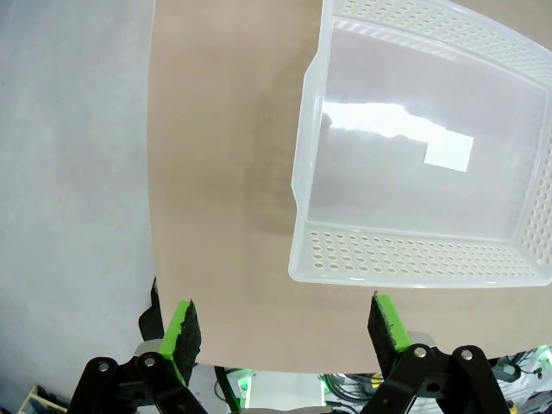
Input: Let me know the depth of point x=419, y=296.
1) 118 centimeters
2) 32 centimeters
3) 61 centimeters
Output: 2
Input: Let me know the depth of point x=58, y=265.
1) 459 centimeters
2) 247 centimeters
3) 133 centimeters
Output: 3
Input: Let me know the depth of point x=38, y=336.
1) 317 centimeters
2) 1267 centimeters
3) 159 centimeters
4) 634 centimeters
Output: 3
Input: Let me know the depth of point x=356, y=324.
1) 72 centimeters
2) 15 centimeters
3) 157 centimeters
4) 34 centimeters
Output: 4
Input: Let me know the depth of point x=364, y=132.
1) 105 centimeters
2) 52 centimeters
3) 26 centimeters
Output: 3
